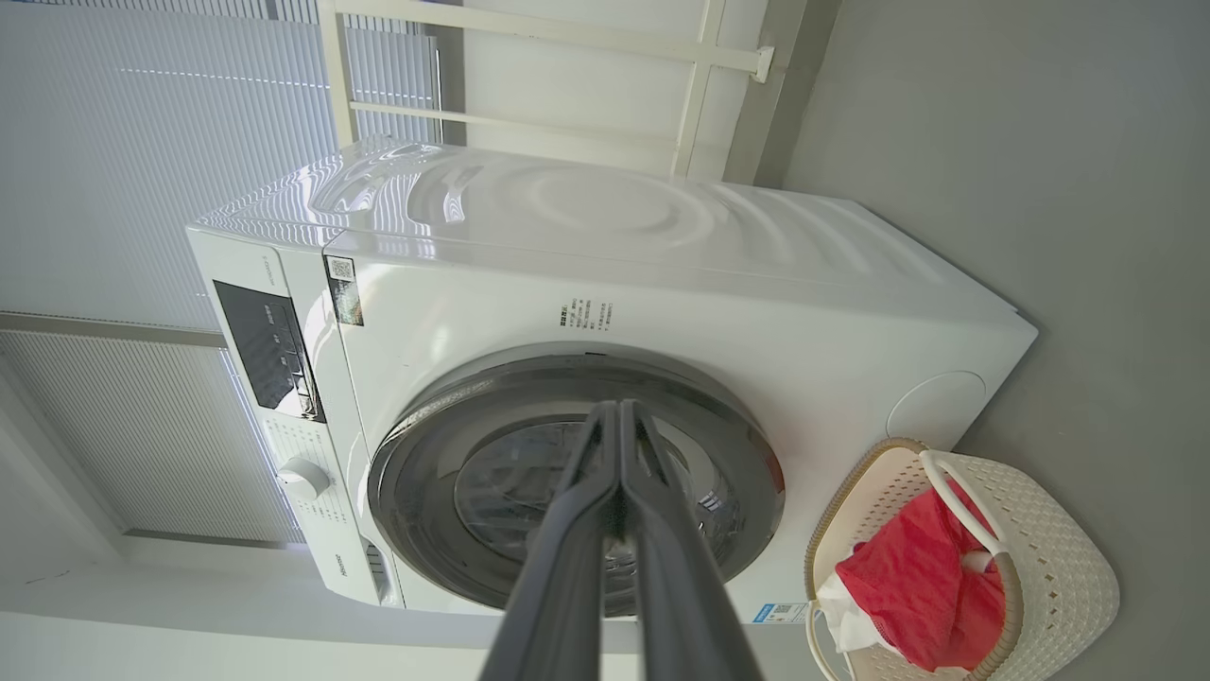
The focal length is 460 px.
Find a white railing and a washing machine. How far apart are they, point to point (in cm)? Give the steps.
White railing: at (700, 50), depth ≈ 107.6 cm
Washing machine: at (464, 291), depth ≈ 41.1 cm
Offset in the image plane ≈ 78.4 cm
Depth offset = 107.6 − 41.1 = 66.5 cm
Distance = √(offset in the image plane² + depth offset²) = √(78.4² + 66.5²) = 102.8 cm
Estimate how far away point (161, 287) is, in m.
1.400
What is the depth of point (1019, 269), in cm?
50.5
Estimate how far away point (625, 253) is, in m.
0.468
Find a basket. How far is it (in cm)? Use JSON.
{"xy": [1056, 575], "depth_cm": 34.3}
